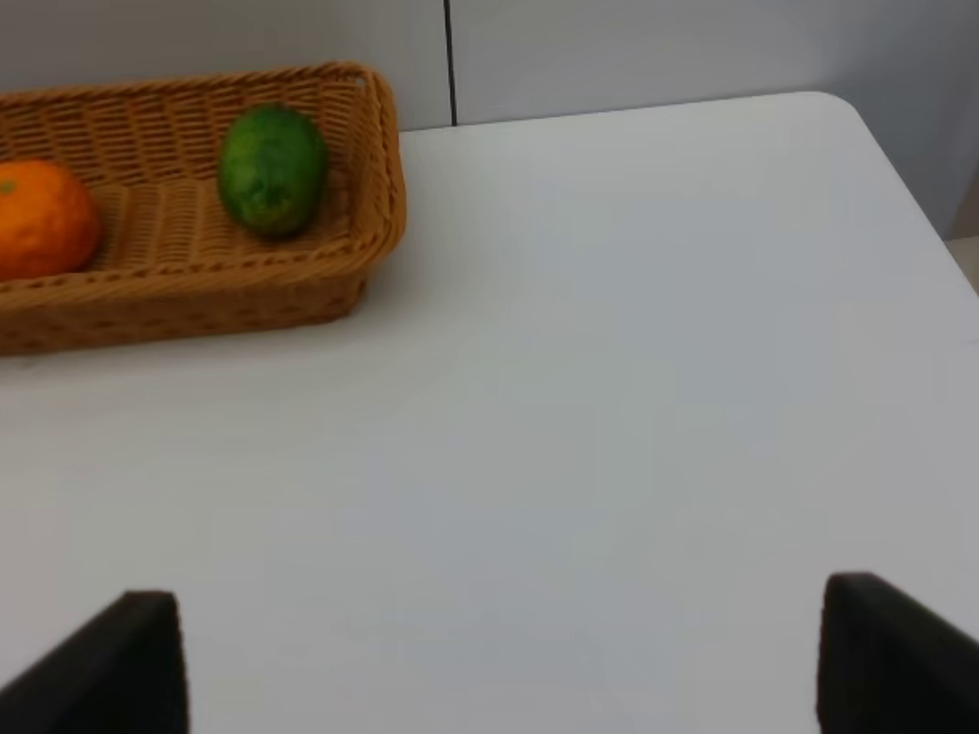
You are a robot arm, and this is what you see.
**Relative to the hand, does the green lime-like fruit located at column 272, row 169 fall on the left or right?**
Left.

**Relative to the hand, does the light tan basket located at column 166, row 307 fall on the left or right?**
Left.

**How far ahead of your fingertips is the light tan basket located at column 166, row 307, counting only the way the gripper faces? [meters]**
0.353 m.

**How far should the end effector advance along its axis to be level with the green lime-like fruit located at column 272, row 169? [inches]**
15.5 in.

